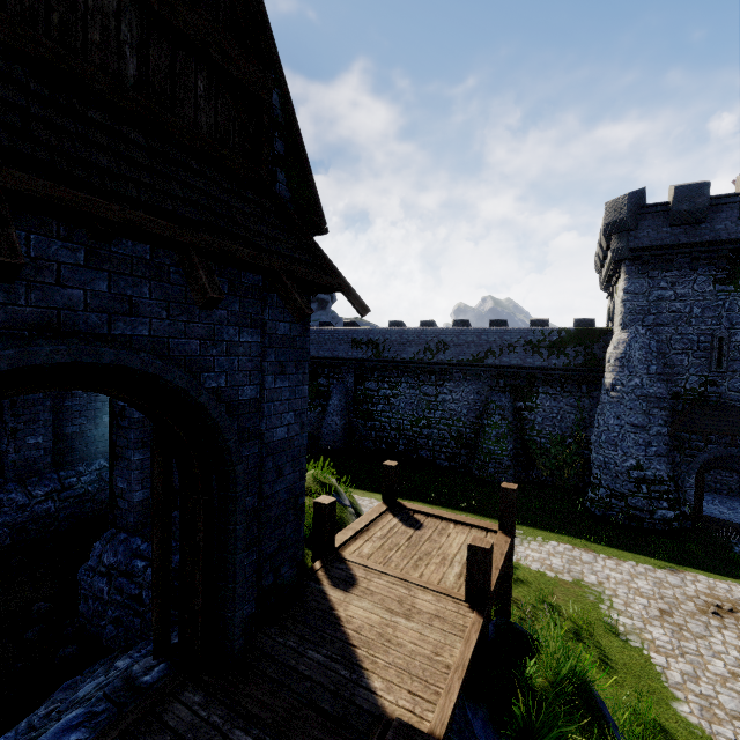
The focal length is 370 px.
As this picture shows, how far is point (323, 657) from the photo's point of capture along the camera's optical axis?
15.5ft

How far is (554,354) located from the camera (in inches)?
939

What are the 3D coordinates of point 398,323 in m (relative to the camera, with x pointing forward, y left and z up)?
(33.72, -2.58, 4.27)

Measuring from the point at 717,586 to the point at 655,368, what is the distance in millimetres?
9920

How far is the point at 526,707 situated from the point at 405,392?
80.8ft

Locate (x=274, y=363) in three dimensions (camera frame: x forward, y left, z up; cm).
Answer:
(510, 132, 9)

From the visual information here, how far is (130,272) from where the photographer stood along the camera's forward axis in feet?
11.3

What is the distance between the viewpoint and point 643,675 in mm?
9414

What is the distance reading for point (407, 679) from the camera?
4445 mm

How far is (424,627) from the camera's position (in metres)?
5.31

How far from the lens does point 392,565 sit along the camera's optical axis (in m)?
7.05

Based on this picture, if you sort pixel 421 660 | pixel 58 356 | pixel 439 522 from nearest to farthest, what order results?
pixel 58 356 → pixel 421 660 → pixel 439 522

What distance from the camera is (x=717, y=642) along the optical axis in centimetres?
1065

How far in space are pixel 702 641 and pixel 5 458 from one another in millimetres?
19508

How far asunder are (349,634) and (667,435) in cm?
2090

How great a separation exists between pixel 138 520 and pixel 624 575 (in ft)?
53.4

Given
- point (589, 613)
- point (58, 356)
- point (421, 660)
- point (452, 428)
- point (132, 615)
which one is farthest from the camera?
point (452, 428)

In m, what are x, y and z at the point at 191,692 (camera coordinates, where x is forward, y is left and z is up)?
(4.18, 2.02, -3.64)

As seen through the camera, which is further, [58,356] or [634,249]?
[634,249]

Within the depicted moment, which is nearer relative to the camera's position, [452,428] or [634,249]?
[634,249]

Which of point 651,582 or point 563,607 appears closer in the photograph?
point 563,607

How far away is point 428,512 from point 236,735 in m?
6.25

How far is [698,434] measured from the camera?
18484mm
